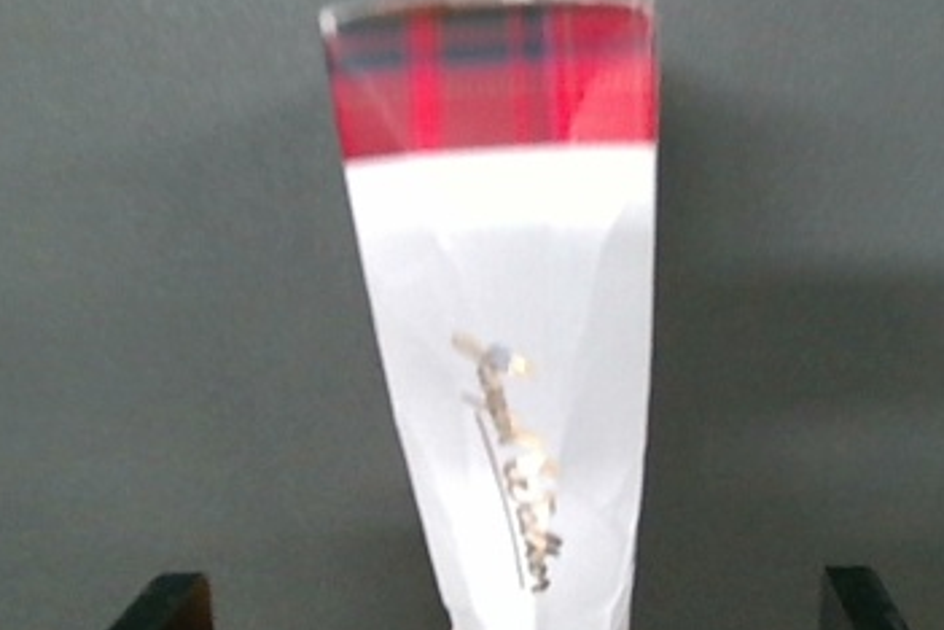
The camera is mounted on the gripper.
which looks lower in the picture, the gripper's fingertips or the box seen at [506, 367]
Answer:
The gripper's fingertips
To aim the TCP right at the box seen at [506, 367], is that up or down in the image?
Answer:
Up
